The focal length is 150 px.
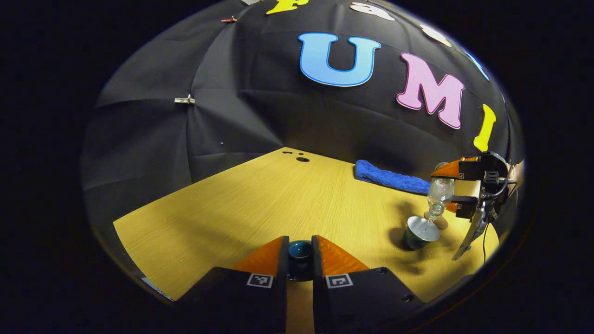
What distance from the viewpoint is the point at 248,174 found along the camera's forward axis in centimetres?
38.2

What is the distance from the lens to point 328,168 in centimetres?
55.5

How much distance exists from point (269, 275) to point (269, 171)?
37.6 centimetres

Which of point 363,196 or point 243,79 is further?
point 243,79

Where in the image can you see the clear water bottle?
(439, 193)

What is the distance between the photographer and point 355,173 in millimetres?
508

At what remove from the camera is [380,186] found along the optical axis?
0.447 m

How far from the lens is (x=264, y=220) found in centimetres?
21.9

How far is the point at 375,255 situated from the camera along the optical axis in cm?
16.7

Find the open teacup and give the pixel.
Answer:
(420,233)

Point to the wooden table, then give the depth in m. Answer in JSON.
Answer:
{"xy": [260, 204], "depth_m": 0.260}

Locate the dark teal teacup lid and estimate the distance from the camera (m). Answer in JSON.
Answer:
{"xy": [300, 250], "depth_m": 0.113}

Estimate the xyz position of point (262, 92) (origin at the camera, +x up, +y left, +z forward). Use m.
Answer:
(0.405, 0.157, 0.580)

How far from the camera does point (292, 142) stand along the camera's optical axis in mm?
691

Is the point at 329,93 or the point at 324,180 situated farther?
the point at 329,93

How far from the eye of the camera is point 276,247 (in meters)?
0.111

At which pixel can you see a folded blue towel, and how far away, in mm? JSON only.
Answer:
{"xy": [392, 178], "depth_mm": 490}

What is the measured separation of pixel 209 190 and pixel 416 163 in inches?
29.25

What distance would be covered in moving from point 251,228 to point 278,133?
572mm

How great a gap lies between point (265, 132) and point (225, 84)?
0.351m

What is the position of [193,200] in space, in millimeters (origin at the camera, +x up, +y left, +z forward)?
(-63, 193, 225)

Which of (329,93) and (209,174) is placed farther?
(209,174)
